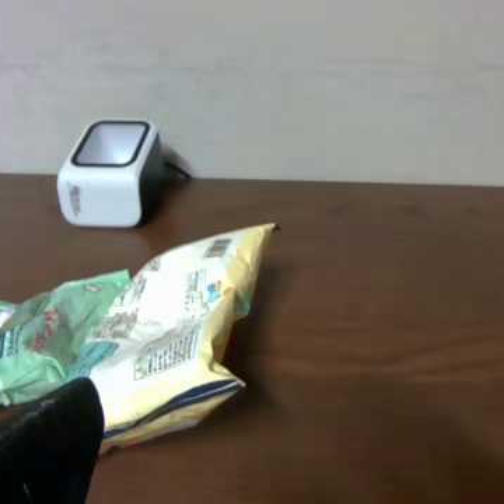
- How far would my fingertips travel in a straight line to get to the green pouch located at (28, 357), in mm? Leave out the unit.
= 258
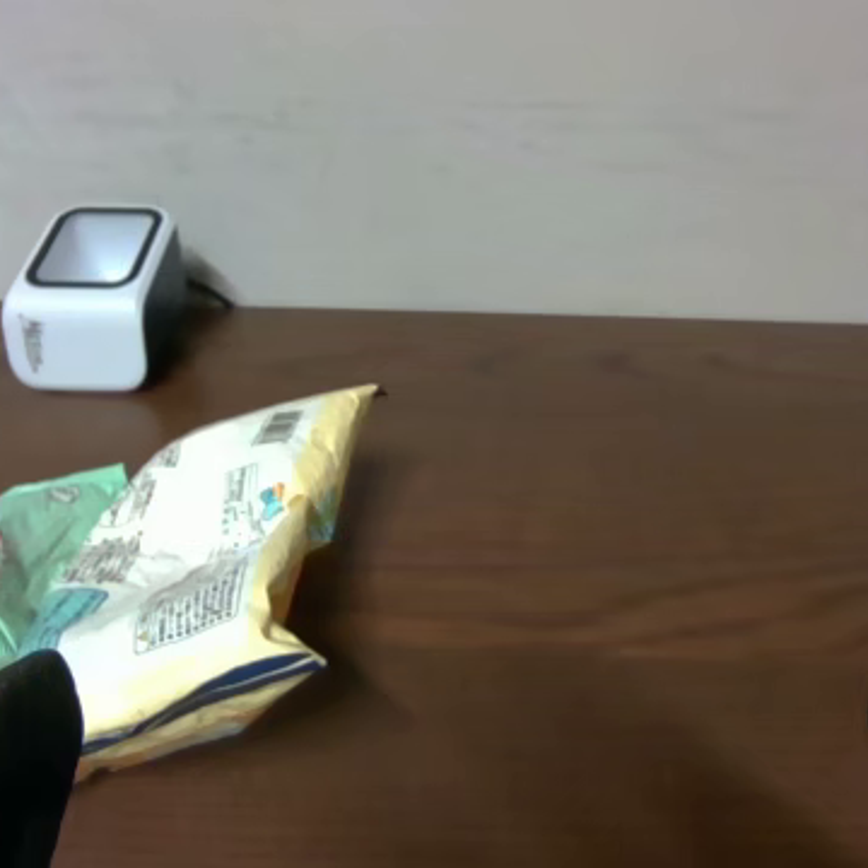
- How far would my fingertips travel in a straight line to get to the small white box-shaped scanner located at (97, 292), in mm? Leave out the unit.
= 449
